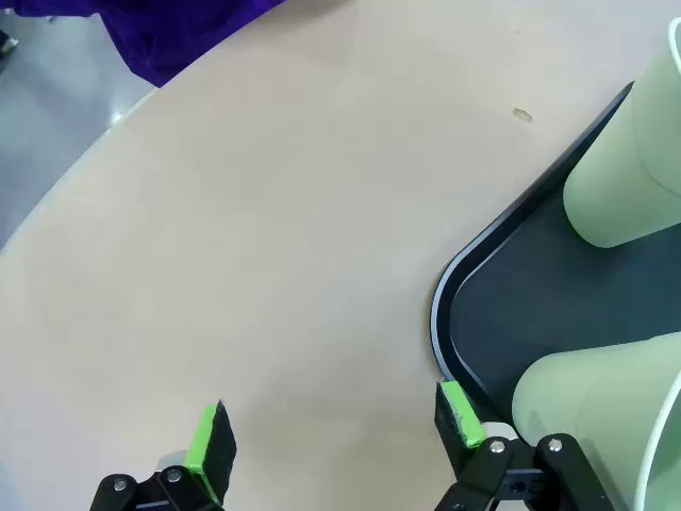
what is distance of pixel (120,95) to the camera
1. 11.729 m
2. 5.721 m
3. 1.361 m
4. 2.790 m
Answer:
3.
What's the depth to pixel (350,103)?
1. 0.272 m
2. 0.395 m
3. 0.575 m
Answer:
1.
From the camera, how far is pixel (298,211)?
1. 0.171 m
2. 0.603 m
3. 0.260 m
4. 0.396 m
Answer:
3.
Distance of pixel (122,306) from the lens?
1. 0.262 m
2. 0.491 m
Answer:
1.
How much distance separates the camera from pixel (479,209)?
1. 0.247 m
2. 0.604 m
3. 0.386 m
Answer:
1.
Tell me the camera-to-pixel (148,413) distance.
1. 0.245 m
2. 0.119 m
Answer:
1.
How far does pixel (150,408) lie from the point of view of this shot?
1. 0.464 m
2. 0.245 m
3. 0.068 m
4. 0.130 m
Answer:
2.
